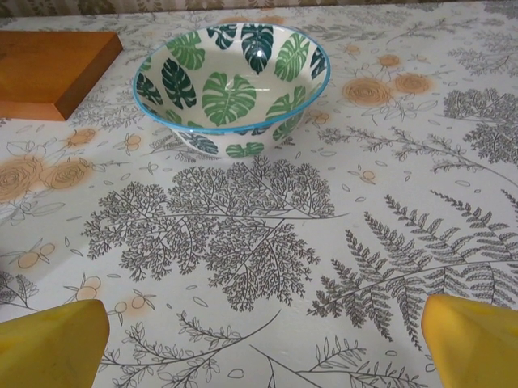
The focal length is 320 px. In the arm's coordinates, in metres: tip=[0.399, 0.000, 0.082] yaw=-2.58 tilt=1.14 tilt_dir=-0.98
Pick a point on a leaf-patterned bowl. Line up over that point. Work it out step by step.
Leaf-patterned bowl: pixel (231, 84)
Where the gripper would land: (272, 364)
Error right in the image ≈ -0.025 m
Error up in the image ≈ 0.193 m
Image right, in the arm's axes = (cos(yaw), sin(yaw)) = (cos(-2.58), sin(-2.58)) = (-0.846, -0.533)
Image up, in the arm's axes = (-sin(yaw), cos(yaw)) = (0.533, -0.846)
Move = error right × image right + error up × image up = -0.025 × (-0.846, -0.533) + 0.193 × (0.533, -0.846) = (0.124, -0.150) m
Goal = tip + move = (0.399, 0.000) + (0.124, -0.150) = (0.523, -0.150) m
Length of the move = √(0.124² + (-0.150)²) = 0.195 m
Lined up already (within 0.02 m)? 0.195 ≥ 0.02, so no
